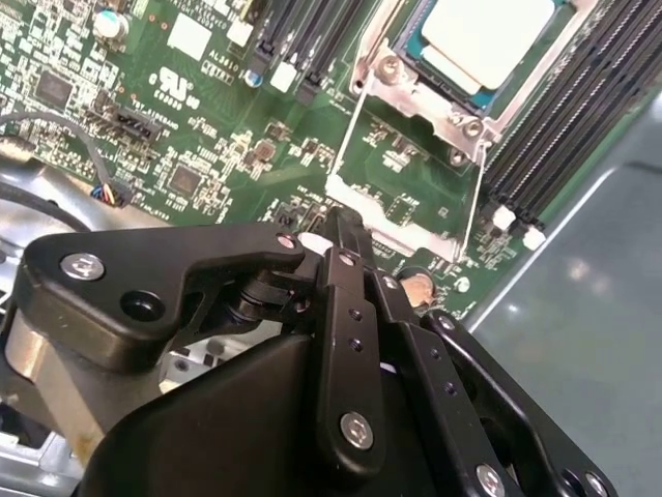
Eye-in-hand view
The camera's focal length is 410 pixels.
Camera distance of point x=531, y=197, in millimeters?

198 mm.

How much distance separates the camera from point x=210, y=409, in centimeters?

6.2 cm.

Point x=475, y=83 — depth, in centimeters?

16.8 cm.

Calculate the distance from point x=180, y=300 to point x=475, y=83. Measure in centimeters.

15.1 cm.

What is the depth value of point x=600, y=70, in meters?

0.177 m.

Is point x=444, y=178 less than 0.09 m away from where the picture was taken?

Nope.

